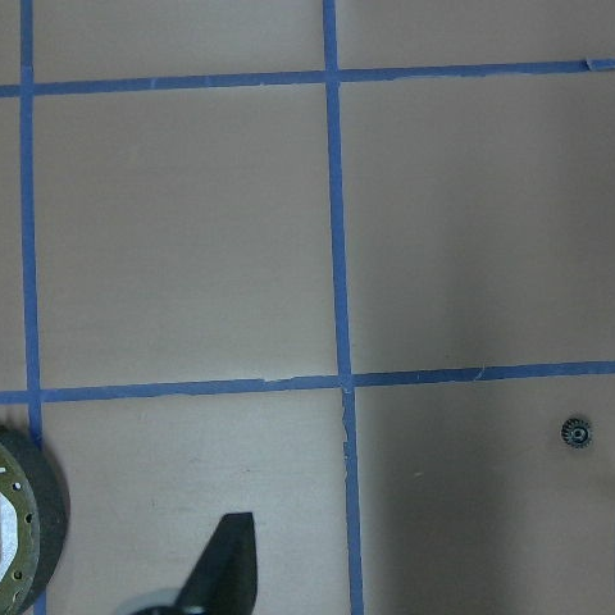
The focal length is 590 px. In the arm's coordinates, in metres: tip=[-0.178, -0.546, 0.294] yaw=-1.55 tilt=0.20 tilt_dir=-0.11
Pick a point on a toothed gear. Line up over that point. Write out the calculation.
Toothed gear: at (575, 432)
Where the gripper would land: (396, 416)
Gap right in the image ~ 0.138 m
Gap up in the image ~ -0.014 m
Image right, in the arm's axes = (cos(yaw), sin(yaw)) = (cos(-1.55), sin(-1.55)) = (0.021, -1.000)
Image up, in the arm's axes = (-sin(yaw), cos(yaw)) = (1.000, 0.021)
Move = gap right * image right + gap up * image up = 0.138 * (0.021, -1.000) + (-0.014) * (1.000, 0.021) = (-0.011, -0.138) m
New position = tip + move = (-0.178, -0.546) + (-0.011, -0.138) = (-0.189, -0.684) m
Distance to move = sqrt((-0.011)**2 + (-0.138)**2) = 0.138 m
Lined up before the move (within 0.02 m)? 0.138 >= 0.02, so no
